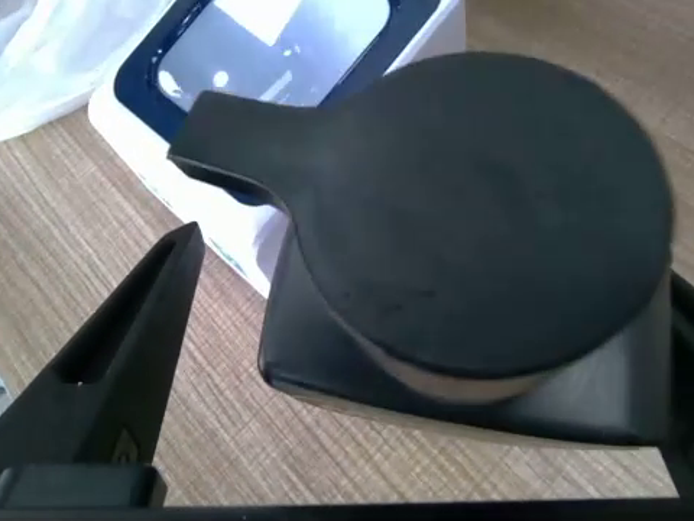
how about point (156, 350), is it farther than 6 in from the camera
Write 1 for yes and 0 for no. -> 0
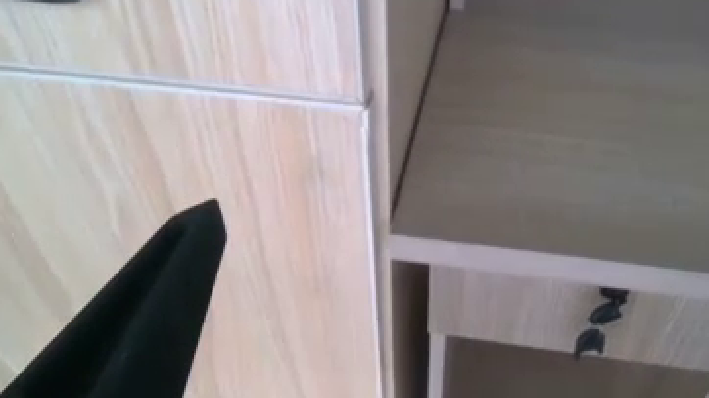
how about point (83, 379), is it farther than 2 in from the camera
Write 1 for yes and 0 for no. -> 1
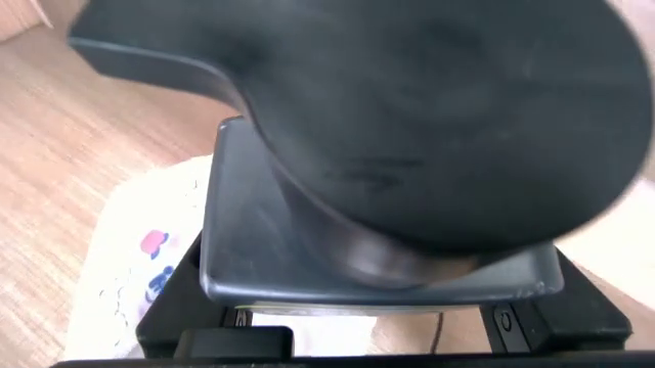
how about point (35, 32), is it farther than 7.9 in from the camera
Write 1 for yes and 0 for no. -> 1
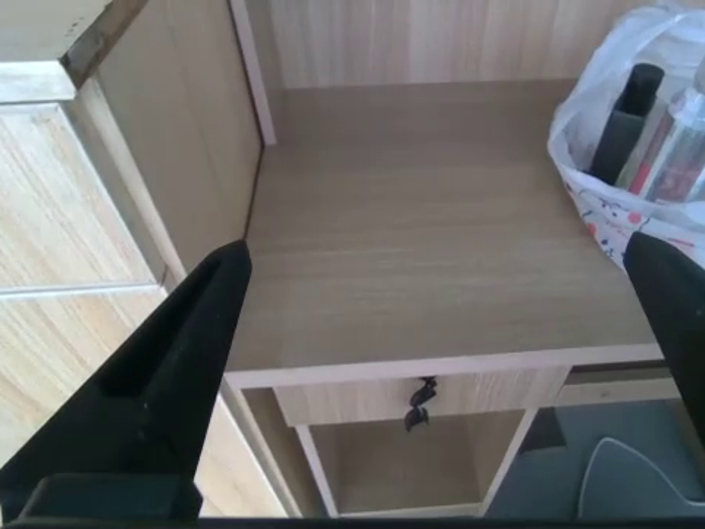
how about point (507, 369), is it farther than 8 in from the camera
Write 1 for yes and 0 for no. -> 1
